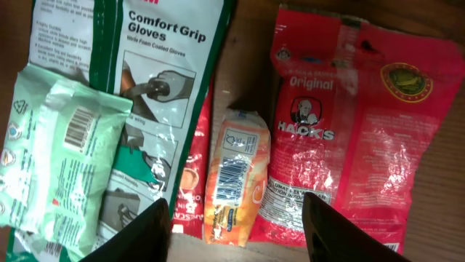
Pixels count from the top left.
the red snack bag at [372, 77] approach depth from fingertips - 6 cm
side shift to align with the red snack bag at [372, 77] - 8 cm right
